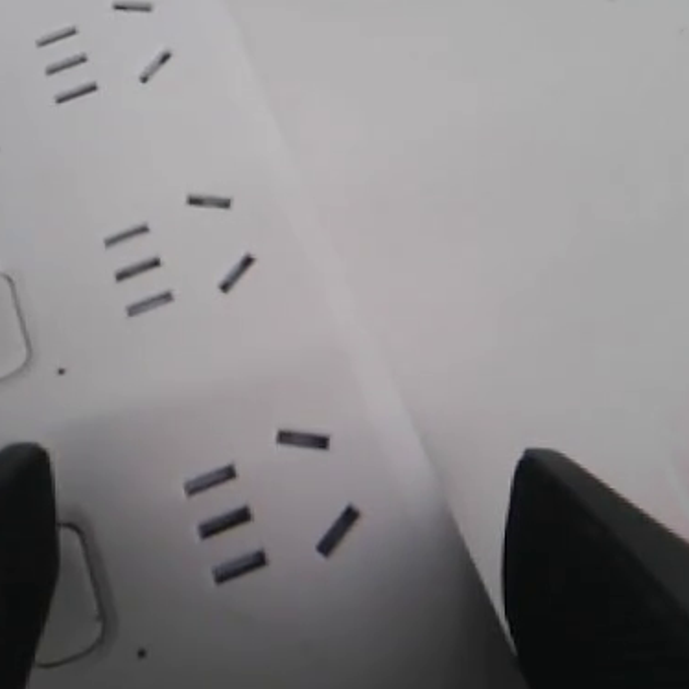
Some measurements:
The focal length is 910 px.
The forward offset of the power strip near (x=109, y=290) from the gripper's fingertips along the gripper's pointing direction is 2.8 cm.
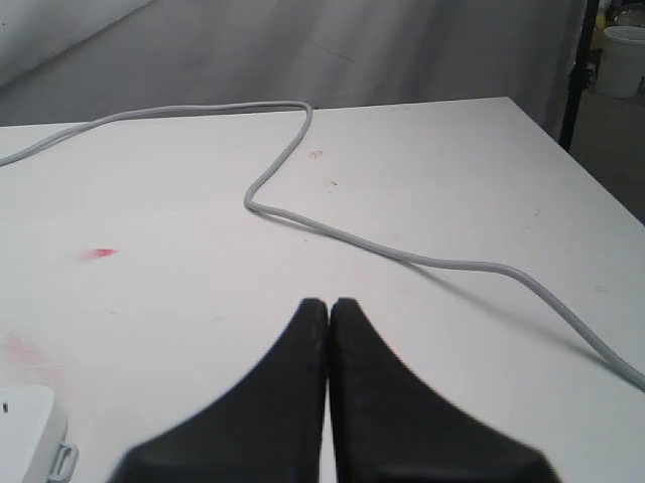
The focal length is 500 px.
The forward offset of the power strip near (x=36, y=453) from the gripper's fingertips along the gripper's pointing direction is 9.7 cm.
